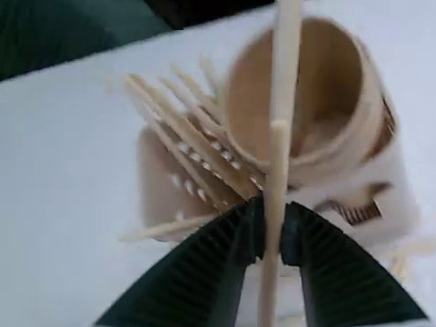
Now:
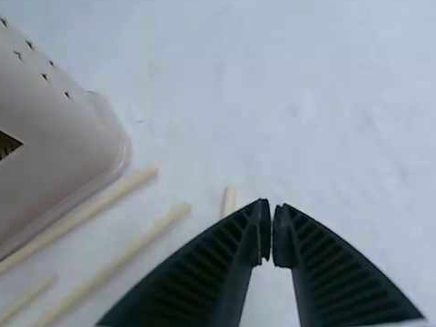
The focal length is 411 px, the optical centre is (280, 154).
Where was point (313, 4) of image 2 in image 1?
out of view
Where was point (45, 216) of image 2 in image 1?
hidden
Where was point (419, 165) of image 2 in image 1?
out of view
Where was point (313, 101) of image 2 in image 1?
out of view
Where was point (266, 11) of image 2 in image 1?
out of view
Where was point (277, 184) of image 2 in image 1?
out of view
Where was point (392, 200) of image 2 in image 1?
out of view
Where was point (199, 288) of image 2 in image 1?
on the gripper
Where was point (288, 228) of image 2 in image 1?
on the gripper
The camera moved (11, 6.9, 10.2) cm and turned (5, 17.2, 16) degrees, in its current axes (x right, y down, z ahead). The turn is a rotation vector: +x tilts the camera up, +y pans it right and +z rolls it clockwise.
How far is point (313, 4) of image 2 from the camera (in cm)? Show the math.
In image 1: out of view, so can't triangulate
Depth by eye ≈ 27.8 cm
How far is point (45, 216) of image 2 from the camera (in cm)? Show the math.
In image 1: hidden, so can't triangulate
Depth by eye ≈ 24.3 cm
